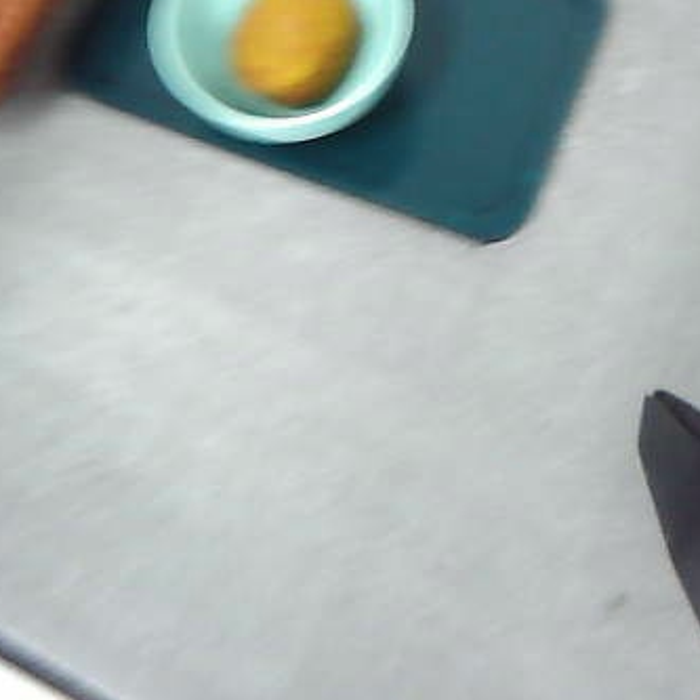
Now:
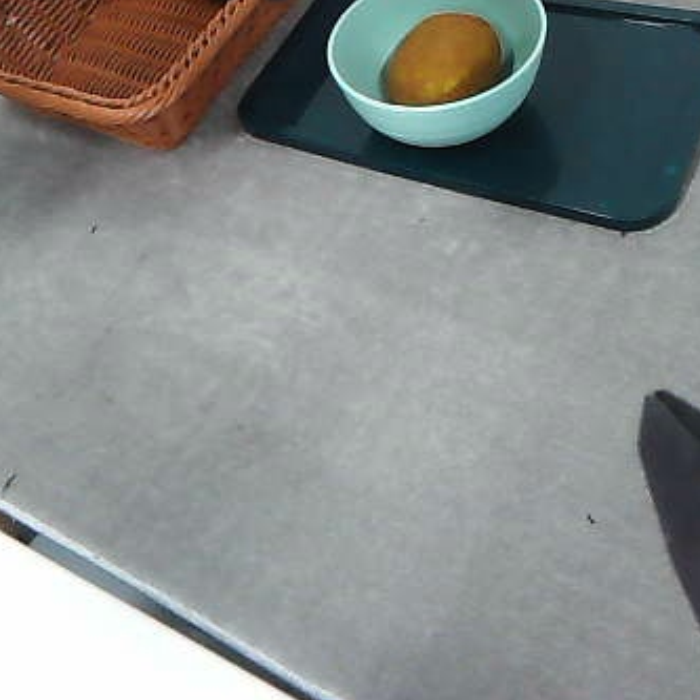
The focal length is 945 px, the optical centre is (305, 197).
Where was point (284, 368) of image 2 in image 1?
[131, 398]
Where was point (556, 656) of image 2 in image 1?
out of view
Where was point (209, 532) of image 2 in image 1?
[62, 586]
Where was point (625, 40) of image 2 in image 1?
out of view
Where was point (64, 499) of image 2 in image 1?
out of view
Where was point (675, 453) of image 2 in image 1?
on the gripper
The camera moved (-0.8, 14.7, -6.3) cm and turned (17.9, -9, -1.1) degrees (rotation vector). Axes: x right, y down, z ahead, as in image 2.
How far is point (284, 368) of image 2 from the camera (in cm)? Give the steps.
Same point in image 1: (131, 398)
Lens distortion: small
With the camera's turn undone = (131, 398) rotated by (-17.9, 9, 1.1) degrees = (263, 731)
Disparity in y = 731 - 368 = 363 px
Pixels from centre = 731 - 197 = 534 px
Depth = (focal length × move down - pixels from centre × move ahead) / disparity = (945 × 14.7 - 534 × (-6.3)) / 363 = (13891.5 - (-3364.2)) / 363 = 17255.7 / 363 = 47.5 cm
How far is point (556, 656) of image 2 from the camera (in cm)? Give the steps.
Same point in image 1: out of view, so can't triangulate
Depth by eye ≈ 36.3 cm
